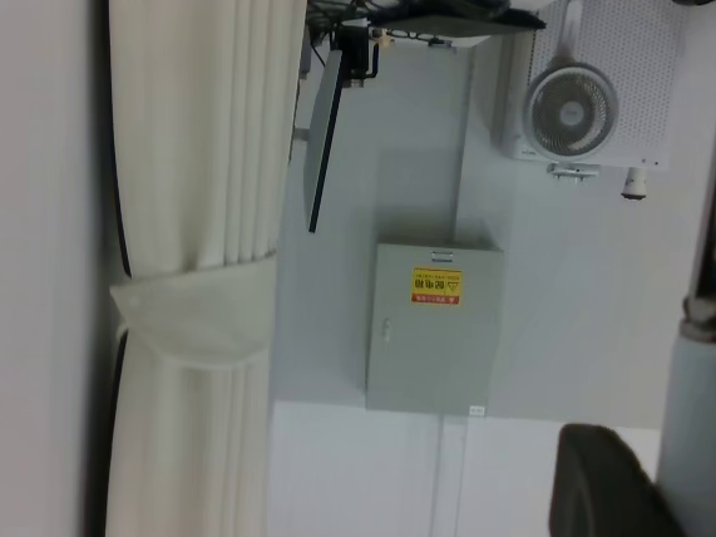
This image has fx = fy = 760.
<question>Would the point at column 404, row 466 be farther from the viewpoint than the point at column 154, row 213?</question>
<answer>yep</answer>
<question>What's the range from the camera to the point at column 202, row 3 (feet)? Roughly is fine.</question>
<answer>2</answer>
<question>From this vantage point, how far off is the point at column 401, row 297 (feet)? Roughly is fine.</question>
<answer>10</answer>
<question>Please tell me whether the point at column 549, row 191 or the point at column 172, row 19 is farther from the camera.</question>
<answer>point at column 549, row 191</answer>
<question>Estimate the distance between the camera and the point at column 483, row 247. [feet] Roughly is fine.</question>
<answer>10</answer>
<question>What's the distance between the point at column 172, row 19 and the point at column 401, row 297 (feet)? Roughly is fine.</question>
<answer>8</answer>
